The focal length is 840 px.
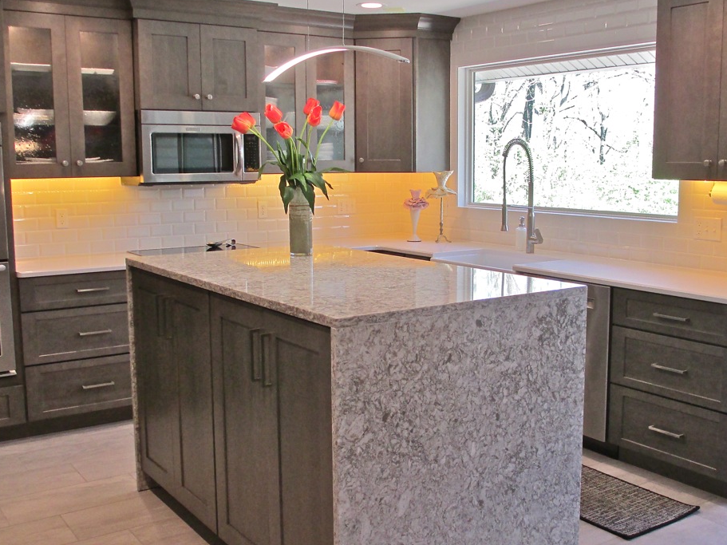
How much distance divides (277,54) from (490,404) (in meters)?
3.39

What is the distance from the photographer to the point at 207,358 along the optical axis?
2.97 m

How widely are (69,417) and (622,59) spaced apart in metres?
3.55

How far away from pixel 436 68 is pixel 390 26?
411 millimetres

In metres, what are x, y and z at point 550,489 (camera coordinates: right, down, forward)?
(0.60, 0.70, 2.67)

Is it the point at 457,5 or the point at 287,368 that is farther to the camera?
the point at 457,5

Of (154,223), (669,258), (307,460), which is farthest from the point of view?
(154,223)

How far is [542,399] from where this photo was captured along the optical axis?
2612 millimetres

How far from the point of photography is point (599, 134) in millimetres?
4742

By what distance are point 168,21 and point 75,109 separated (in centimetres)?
72

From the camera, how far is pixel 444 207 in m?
5.87

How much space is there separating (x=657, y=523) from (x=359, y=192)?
3.39 m

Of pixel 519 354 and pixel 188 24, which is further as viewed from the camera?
pixel 188 24

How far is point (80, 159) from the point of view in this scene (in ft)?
15.1

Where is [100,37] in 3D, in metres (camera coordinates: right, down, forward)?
(-1.44, -1.29, 4.64)

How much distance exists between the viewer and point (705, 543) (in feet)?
10.2

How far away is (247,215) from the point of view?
5542 millimetres

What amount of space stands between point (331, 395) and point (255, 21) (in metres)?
3.41

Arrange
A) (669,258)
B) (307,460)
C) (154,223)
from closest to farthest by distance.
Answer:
(307,460), (669,258), (154,223)

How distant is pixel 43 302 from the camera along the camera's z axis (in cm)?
436

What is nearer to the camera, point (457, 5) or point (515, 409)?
point (515, 409)

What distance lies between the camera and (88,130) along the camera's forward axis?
15.3 feet

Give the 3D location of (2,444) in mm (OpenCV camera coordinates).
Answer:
(-1844, 878, 4339)
